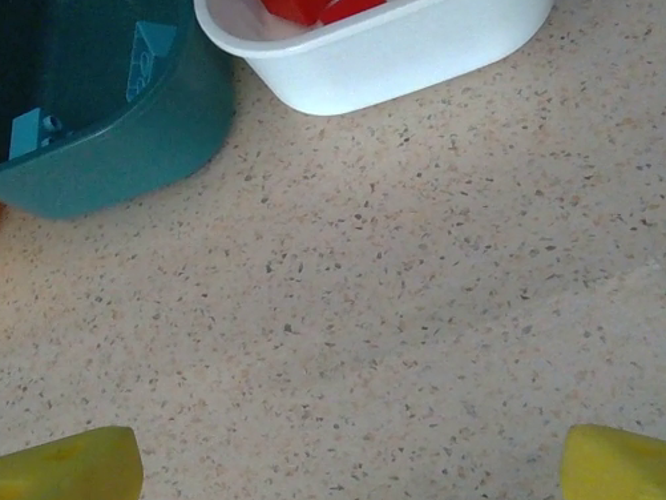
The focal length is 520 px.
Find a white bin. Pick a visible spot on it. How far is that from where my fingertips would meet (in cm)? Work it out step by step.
Where the fingertips would meet: pixel (348, 452), depth ≈ 9.3 cm
White bin: pixel (445, 28), depth ≈ 20.4 cm
Forward = object depth - fingertip depth = 20.4 - 9.3 = 11.1 cm
Right of the fingertips ≈ 4.0 cm
Down from the fingertips ≈ -12.5 cm
Straight-line distance = √(forward² + right² + down²) = √(11.1² + 4.0² + (-12.5)²) = 17.2 cm
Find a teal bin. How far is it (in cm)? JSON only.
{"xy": [61, 55], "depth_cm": 35.1}
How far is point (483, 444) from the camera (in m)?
0.187
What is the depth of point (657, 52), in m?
0.218
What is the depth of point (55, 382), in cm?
26.1
